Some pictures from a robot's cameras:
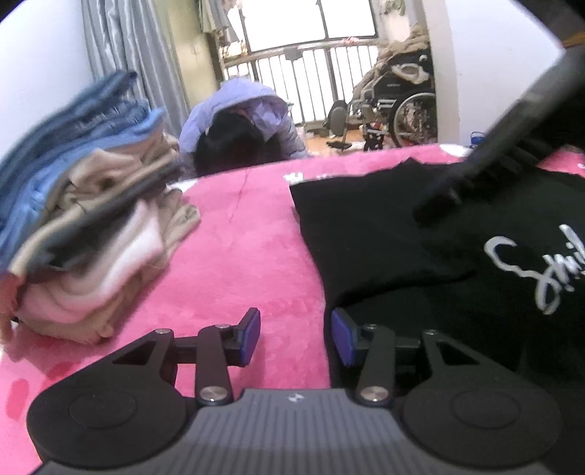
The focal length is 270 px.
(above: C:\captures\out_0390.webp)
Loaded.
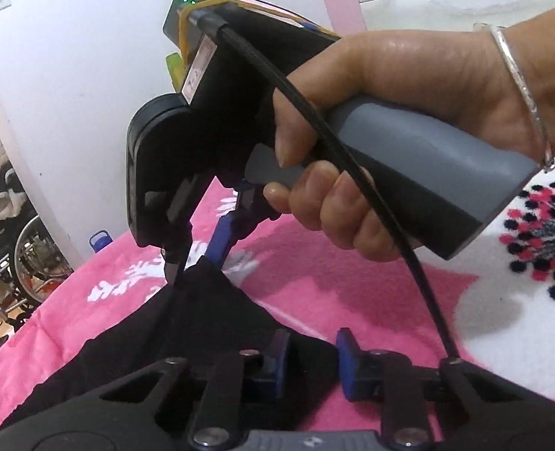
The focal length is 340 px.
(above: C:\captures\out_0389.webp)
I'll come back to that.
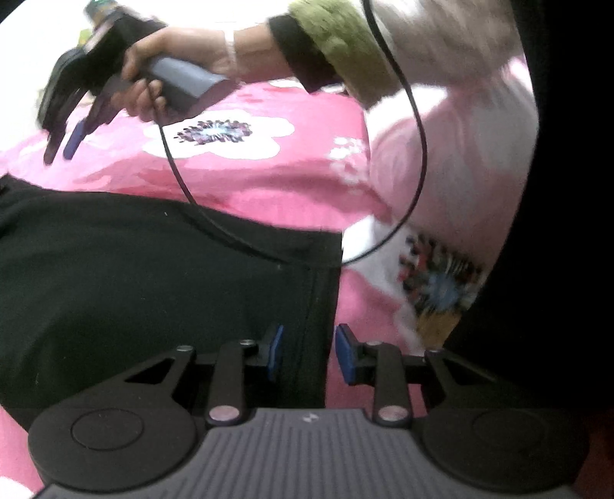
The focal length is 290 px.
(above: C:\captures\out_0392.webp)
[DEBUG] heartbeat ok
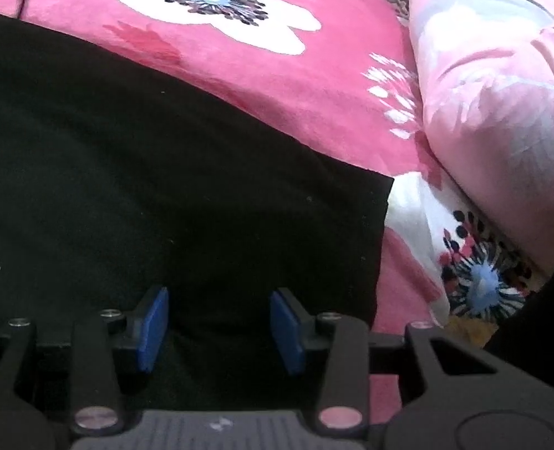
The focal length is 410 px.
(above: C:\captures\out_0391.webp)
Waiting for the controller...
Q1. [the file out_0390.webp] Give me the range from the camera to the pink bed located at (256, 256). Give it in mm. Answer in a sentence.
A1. Along the camera's viewing axis, the pink bed located at (256, 256) is 247 mm out.

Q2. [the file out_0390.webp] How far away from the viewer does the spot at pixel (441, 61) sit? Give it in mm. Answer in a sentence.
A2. The distance from the camera to the spot at pixel (441, 61) is 1051 mm.

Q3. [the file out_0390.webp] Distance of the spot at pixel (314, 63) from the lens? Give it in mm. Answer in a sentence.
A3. The camera is separated from the spot at pixel (314, 63) by 2289 mm.

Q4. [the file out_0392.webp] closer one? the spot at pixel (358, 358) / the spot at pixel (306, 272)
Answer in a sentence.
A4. Comparing the spot at pixel (358, 358) with the spot at pixel (306, 272), the nearer to the camera is the spot at pixel (358, 358).

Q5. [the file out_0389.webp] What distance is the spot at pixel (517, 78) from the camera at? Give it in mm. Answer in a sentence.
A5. The camera is separated from the spot at pixel (517, 78) by 87 mm.

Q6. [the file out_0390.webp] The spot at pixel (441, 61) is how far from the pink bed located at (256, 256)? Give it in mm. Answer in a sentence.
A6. The 3D distance between the pink bed located at (256, 256) and the spot at pixel (441, 61) comes to 1554 mm.

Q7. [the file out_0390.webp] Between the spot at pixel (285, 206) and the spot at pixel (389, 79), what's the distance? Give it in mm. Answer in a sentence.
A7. In the real scene, the spot at pixel (285, 206) and the spot at pixel (389, 79) are separated by 1635 mm, point to point.

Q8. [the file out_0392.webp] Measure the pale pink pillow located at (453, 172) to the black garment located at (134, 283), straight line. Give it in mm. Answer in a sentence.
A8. Measured in 3D, the distance from the pale pink pillow located at (453, 172) to the black garment located at (134, 283) is 260 mm.

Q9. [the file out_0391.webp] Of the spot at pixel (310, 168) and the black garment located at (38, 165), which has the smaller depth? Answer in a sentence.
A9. Depth-wise, of the spot at pixel (310, 168) and the black garment located at (38, 165), the nearer is the black garment located at (38, 165).

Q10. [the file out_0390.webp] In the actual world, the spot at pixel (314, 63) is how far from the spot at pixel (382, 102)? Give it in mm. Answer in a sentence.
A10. A straight line from the spot at pixel (314, 63) to the spot at pixel (382, 102) would be 1252 mm long.

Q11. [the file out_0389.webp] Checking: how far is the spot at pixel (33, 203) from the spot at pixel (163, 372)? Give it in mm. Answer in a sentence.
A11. The distance separating the spot at pixel (33, 203) and the spot at pixel (163, 372) is roughly 1355 mm.

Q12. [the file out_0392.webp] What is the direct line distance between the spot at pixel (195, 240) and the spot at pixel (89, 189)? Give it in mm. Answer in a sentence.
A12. The segment joining the spot at pixel (195, 240) and the spot at pixel (89, 189) has a length of 190 mm.

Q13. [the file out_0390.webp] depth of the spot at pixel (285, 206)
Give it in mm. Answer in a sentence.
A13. In camera coordinates, the spot at pixel (285, 206) has a depth of 305 mm.

